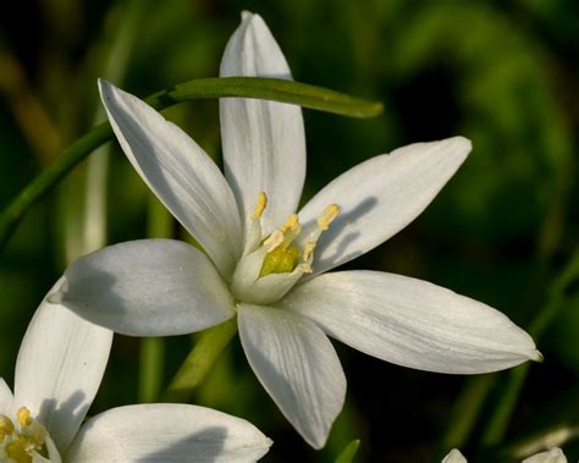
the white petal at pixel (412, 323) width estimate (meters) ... 0.007
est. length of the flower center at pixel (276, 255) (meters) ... 0.011
